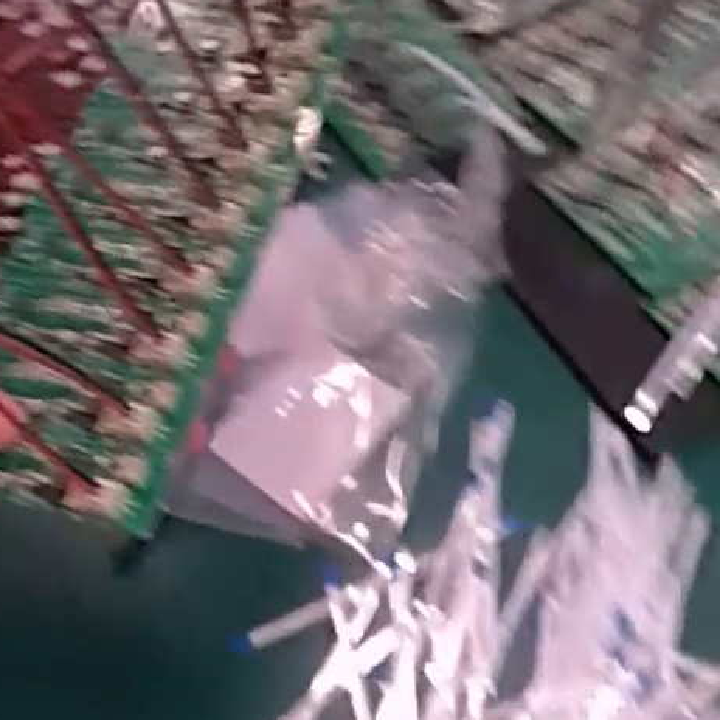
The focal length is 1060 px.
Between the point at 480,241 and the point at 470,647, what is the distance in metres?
0.168

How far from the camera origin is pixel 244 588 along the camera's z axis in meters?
0.394

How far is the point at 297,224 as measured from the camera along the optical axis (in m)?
0.495

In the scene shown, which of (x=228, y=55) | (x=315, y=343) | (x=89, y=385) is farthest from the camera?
(x=315, y=343)

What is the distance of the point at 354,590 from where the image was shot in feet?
1.283

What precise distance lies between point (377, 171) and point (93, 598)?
0.790 feet

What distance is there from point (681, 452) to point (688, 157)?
16.0 cm

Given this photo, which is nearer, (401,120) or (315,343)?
(315,343)

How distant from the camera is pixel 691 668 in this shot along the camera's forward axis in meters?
0.365

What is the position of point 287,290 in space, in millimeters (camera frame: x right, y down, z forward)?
(-32, -30, 465)

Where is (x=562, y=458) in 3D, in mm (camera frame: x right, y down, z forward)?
(87, 42, 453)

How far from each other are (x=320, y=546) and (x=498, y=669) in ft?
0.267

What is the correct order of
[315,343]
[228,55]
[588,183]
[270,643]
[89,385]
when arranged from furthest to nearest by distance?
[588,183], [315,343], [270,643], [228,55], [89,385]

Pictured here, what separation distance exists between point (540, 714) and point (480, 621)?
3.9cm

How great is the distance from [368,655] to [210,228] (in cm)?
16.7

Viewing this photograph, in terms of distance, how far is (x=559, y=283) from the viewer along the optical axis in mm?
452

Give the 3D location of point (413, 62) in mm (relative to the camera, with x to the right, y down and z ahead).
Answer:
(27, -148, 534)

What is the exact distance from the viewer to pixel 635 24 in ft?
1.862

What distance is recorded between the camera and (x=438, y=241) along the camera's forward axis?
17.97 inches

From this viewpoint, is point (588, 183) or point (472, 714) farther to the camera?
point (588, 183)

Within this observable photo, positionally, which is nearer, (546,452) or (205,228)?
(205,228)

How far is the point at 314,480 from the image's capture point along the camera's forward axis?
445mm

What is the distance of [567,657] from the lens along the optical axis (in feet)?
1.224
